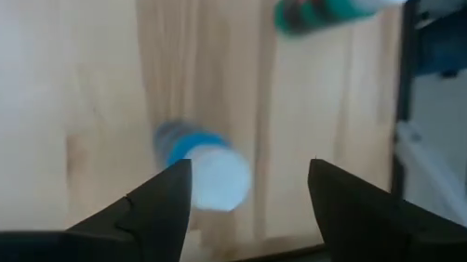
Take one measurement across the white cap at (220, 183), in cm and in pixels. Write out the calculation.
Real span ≈ 3.0 cm
Edge pixels: (216, 146), (224, 210)
Span in pixels = √((224 - 216)² + (210 - 146)²) = 64 px
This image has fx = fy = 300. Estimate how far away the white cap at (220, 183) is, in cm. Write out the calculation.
Depth = focal length · real span / span in pixels = 300 · 3.0 / 64 = 14.1 cm
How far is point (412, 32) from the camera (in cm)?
28.3
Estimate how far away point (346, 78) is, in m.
0.264
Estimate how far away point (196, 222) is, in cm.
23.0
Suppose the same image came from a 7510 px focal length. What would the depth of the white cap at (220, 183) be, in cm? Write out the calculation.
Depth = focal length · real span / span in pixels = 7510 · 3.0 / 64 = 352.0 cm
